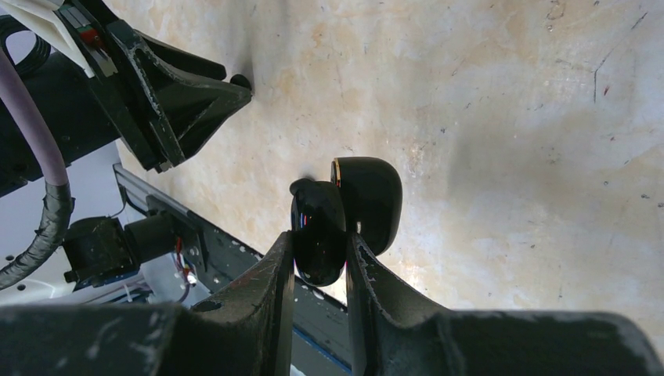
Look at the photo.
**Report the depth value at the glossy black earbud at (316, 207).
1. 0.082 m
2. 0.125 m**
2.

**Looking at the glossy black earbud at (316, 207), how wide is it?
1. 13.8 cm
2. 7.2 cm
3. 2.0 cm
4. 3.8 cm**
3.

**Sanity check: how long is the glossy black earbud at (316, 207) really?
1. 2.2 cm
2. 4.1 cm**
2.

